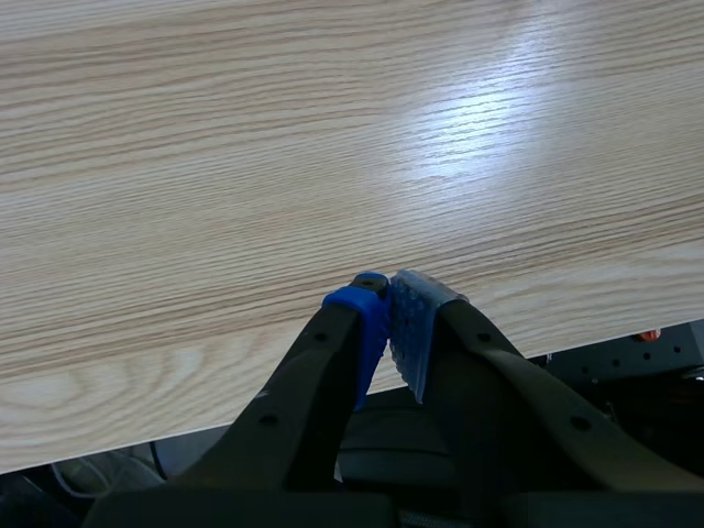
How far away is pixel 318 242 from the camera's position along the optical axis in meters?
0.191

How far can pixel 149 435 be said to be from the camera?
0.174m

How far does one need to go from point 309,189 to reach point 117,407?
0.122 m

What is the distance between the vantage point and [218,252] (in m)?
0.189

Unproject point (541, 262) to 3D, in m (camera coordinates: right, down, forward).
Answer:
(0.082, -0.005, 0.190)

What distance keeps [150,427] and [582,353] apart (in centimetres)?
36.3

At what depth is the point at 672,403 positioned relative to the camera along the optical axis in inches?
13.52

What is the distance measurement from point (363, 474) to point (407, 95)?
31.2 cm

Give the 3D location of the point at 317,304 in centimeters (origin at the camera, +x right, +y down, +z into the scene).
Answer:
(-1.6, 1.3, 18.5)

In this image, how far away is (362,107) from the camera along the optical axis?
8.03 inches

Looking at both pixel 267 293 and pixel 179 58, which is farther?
pixel 179 58

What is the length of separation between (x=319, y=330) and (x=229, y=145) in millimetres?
138

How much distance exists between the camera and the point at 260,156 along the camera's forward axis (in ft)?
0.651

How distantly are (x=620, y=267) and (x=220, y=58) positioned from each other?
210 mm

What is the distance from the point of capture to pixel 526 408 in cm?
6.8

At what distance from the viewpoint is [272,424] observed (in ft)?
0.217

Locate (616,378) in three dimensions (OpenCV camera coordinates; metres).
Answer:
(0.235, 0.096, 0.386)

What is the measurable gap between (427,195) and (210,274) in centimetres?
10.2

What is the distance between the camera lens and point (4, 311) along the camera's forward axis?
0.183 metres

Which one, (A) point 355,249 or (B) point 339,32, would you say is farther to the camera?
(B) point 339,32
